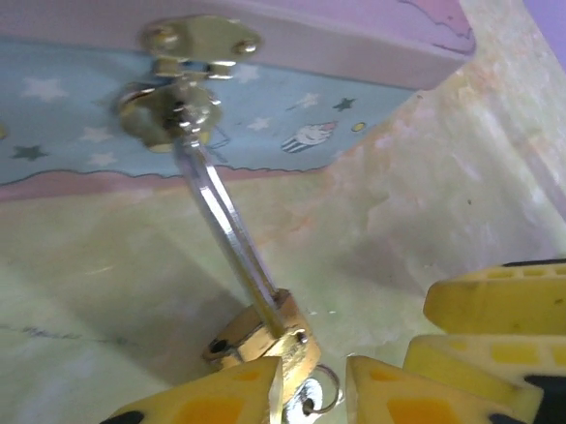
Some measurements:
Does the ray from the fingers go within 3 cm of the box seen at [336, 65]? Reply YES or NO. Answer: NO
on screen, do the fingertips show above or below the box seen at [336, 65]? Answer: below
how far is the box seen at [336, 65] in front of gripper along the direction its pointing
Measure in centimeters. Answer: 2.8
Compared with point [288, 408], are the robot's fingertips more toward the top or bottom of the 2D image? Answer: top
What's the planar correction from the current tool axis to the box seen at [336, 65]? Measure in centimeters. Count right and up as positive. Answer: 0.5, 6.3
